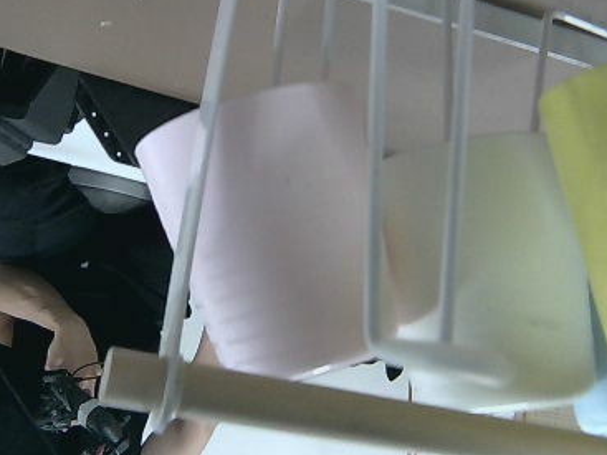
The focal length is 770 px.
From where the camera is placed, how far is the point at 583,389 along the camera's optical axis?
23.7 cm

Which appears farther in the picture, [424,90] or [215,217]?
[424,90]

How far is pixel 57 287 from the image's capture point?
4.716ft

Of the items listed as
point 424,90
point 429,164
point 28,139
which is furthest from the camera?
point 28,139

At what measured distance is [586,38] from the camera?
315 millimetres

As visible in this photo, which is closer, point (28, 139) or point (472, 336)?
point (472, 336)

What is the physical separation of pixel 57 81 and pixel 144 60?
0.09 m

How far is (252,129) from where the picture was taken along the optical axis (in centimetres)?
21.9

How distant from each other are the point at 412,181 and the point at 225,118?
0.216 ft

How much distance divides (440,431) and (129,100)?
324 mm

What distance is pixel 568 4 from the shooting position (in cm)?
30.2

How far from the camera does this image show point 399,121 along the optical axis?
17.84 inches

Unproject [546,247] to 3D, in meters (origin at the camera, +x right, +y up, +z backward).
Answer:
(0.072, -0.006, -0.236)

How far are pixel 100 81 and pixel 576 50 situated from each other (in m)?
0.27

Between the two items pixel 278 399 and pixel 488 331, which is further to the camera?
pixel 488 331

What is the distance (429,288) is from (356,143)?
0.169 ft

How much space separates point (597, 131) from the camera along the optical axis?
177mm

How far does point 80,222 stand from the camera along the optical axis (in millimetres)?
1403

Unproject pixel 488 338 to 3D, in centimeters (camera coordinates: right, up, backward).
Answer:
(5.4, -3.2, -23.5)

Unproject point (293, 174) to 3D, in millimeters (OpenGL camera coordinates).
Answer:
(-3, 15, -219)

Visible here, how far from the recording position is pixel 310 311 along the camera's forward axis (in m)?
0.22

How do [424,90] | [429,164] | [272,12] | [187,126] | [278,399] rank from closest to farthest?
[278,399] → [187,126] → [429,164] → [272,12] → [424,90]

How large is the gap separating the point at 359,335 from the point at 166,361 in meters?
0.06
